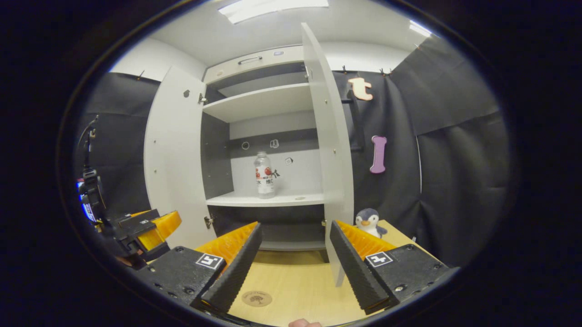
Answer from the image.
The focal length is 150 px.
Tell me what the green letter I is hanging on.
The letter I is purple, not green, and it hangs on a dark curtain.
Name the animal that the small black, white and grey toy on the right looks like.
A penguin
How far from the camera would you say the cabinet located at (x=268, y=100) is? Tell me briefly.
Estimated at 53.4 cm.
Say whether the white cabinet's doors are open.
Yes, they are open.
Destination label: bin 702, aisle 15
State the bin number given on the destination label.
Bin 702
